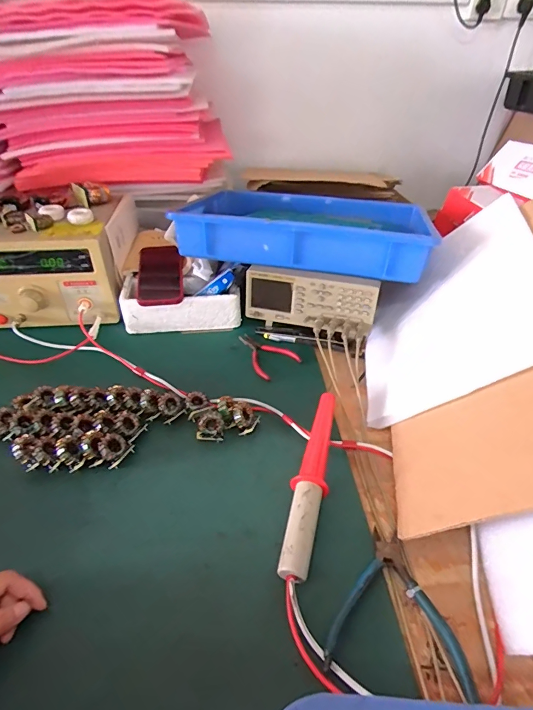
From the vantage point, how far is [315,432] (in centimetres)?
51.3

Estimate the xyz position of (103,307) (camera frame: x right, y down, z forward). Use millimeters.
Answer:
(-287, -84, 717)

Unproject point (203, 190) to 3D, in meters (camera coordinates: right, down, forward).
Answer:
(-0.136, -0.354, 0.875)

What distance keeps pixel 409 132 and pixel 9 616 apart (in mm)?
1312

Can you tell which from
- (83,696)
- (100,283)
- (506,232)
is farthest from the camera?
(100,283)

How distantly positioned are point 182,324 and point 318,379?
27.0 centimetres

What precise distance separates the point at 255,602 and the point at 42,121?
2.573 ft

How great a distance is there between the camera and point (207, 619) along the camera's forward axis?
38.4cm

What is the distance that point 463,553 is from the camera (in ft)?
1.401

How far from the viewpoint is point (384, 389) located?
581 mm

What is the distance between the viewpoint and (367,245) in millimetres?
595

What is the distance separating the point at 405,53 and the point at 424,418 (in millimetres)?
979

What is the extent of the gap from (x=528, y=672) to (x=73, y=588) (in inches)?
16.44

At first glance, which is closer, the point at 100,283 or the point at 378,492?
the point at 378,492

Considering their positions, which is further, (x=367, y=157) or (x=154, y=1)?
(x=367, y=157)

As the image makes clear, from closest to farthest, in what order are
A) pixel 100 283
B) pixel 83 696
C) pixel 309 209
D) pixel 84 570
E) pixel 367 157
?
1. pixel 83 696
2. pixel 84 570
3. pixel 100 283
4. pixel 309 209
5. pixel 367 157

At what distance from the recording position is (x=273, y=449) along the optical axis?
20.51 inches

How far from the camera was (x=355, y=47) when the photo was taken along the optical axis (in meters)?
0.999

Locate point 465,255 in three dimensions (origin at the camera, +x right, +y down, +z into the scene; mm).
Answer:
(312, -156, 640)

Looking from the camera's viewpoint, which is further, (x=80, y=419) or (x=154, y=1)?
(x=154, y=1)

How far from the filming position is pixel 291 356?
2.199 ft

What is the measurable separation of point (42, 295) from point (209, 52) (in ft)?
2.037

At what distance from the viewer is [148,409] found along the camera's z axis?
0.557m
